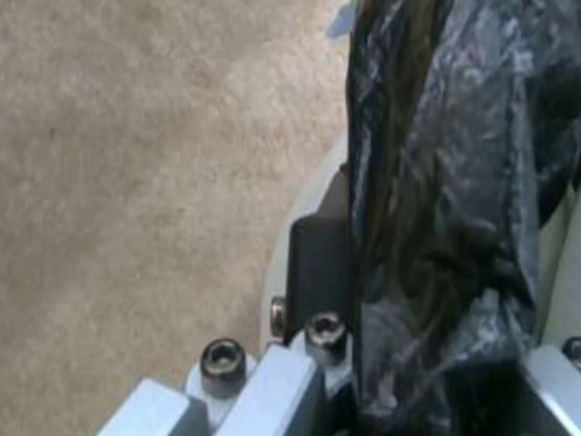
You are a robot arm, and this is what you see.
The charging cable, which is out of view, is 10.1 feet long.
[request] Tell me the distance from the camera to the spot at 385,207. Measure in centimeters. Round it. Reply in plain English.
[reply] Along the camera's viewing axis, the spot at 385,207 is 9 centimeters out.
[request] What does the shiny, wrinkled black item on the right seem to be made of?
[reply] Thin plastic
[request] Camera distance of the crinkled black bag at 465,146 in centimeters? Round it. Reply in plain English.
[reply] Looking through the camera, the crinkled black bag at 465,146 is about 8 centimeters away.
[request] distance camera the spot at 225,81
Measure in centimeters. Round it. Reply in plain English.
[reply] The spot at 225,81 lies at roughly 51 centimeters from the camera.
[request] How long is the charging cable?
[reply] The charging cable is 10.1 feet long.
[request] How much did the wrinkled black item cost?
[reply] Can't tell from the photo
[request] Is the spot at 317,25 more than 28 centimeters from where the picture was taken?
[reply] Yes
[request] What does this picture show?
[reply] A crinkled black plastic bag is at a gripper with metal bolts, above a beige, carpet-like surface.
